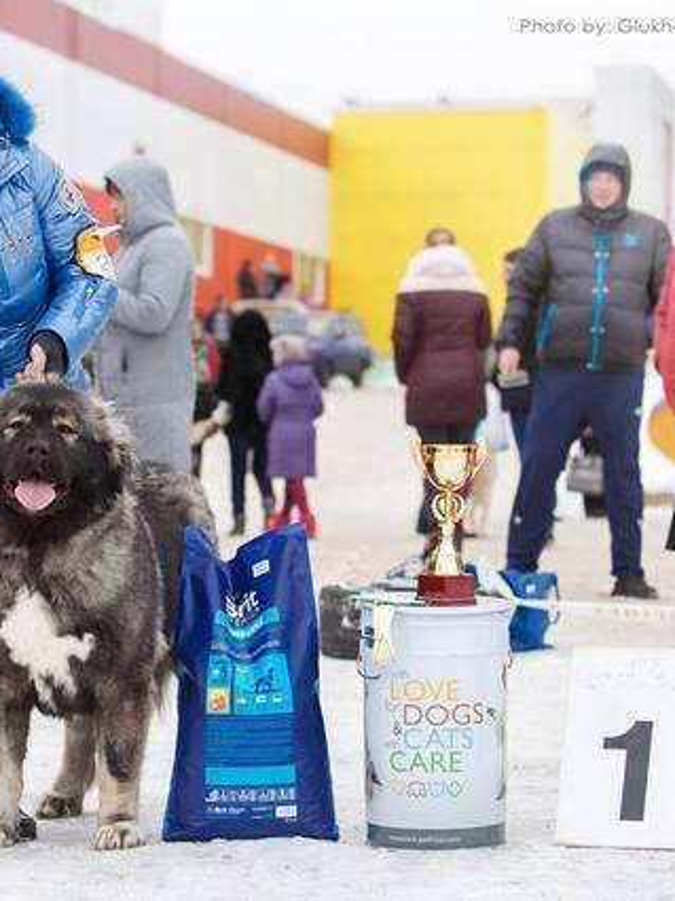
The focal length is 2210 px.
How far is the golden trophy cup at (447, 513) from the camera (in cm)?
480.3
